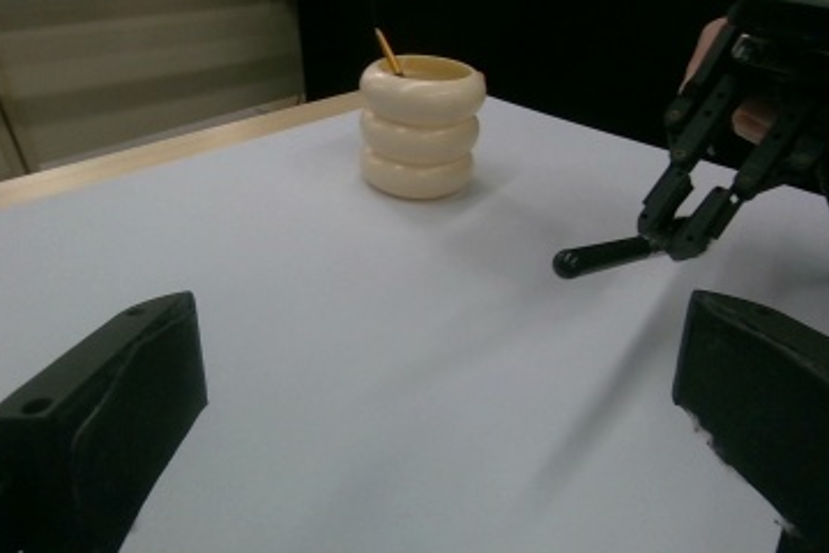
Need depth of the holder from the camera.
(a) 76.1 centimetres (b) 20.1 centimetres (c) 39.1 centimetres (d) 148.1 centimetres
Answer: (c)
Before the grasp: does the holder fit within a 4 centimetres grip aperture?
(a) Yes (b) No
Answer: (b)
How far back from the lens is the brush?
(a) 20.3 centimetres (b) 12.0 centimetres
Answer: (a)
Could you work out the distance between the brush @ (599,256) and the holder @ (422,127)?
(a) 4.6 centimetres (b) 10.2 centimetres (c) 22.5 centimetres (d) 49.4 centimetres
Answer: (c)
